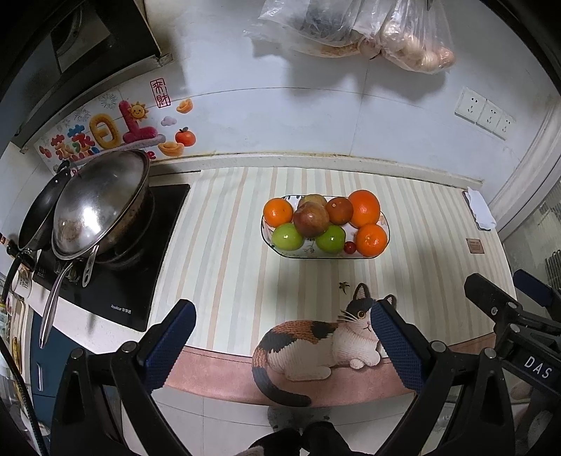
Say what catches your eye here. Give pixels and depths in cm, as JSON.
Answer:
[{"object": "red apple", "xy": [311, 219], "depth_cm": 35.5}, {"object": "small red cherry tomato", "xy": [349, 247], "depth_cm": 40.2}, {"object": "steel wok", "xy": [102, 207], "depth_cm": 30.2}, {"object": "dark reddish fruit", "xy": [339, 210], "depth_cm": 38.1}, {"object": "white patterned plate", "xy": [266, 236], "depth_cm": 42.6}]

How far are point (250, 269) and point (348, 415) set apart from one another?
1.013 meters

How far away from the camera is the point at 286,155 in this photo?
1.750ft

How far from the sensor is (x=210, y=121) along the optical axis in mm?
453

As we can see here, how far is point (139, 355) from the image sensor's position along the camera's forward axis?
0.061 meters

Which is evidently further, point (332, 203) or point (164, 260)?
point (164, 260)

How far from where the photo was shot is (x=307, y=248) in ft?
1.406

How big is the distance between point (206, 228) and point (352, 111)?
430mm

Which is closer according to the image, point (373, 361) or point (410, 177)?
point (373, 361)

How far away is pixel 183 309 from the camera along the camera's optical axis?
0.321ft

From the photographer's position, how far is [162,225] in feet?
1.545

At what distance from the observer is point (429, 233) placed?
450mm

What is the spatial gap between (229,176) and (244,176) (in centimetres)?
4.2

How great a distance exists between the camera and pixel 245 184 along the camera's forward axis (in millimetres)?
535

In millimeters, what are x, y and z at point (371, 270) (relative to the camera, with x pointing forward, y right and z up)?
(409, 181, -66)

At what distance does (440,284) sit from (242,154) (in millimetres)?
588

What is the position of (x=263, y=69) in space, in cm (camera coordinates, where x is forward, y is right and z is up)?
(34.1, -3.9, 34.1)

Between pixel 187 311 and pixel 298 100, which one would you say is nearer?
pixel 187 311
